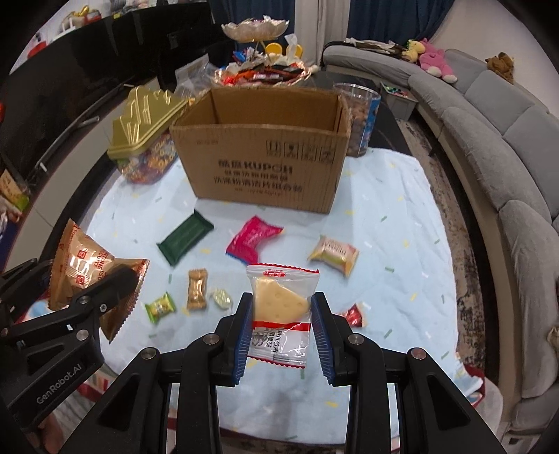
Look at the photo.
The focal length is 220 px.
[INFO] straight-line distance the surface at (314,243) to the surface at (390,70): 183.7 centimetres
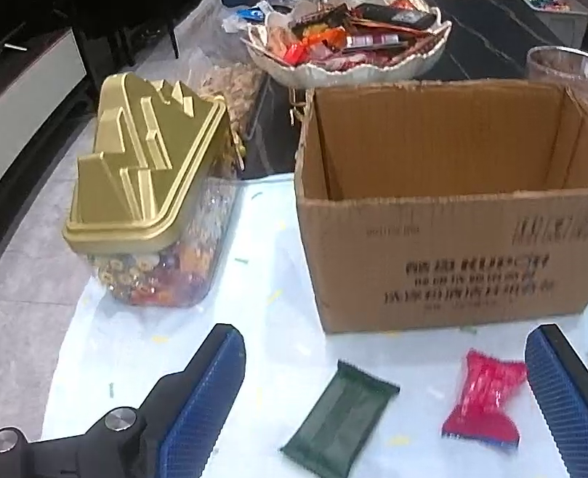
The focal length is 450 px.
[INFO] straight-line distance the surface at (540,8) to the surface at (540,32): 89.7 centimetres
